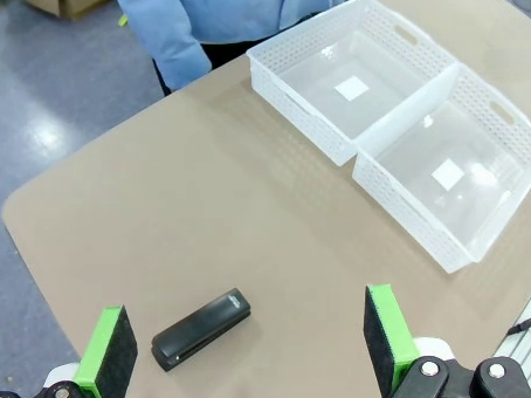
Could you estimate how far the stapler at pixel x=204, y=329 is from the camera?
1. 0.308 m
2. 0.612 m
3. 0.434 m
3
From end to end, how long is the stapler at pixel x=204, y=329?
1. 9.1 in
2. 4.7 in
2
